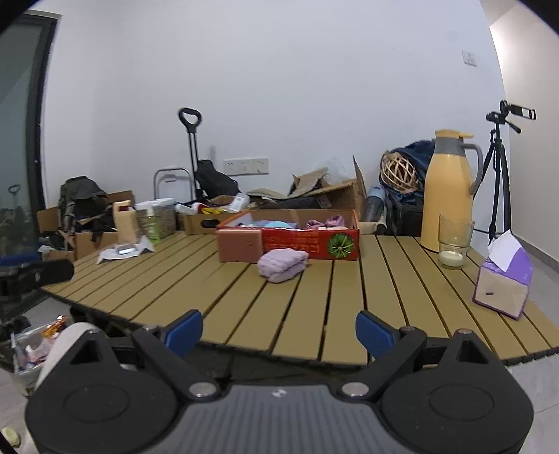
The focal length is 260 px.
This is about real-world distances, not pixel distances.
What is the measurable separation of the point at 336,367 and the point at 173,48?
179.7 cm

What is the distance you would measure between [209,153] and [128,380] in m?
1.449

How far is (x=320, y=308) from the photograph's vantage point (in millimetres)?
377

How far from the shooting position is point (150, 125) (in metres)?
1.339

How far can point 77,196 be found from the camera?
1291mm

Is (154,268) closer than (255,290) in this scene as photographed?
No

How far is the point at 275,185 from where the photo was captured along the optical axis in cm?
131.6

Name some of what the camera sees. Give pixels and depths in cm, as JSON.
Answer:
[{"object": "purple tissue box", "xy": [503, 283], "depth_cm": 28.5}, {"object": "candle", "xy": [453, 246], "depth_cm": 46.1}, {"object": "towel", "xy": [282, 264], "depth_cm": 46.6}, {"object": "yellow thermos jug", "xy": [449, 192], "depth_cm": 50.2}, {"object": "sponge", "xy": [240, 244], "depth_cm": 55.1}]

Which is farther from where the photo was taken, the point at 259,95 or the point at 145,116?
the point at 145,116

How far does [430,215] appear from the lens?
22.13 inches

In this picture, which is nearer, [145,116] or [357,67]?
[357,67]

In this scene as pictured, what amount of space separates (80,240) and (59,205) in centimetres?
73.9

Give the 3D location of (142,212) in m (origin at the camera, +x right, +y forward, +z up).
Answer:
(-0.446, 0.754, 0.130)

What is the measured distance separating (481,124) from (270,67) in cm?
115.5

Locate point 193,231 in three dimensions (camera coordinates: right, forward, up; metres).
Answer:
(-0.286, 0.823, 0.071)

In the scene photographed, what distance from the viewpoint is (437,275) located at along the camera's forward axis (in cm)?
44.7

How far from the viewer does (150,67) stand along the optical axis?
120.1cm

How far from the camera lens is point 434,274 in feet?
1.483
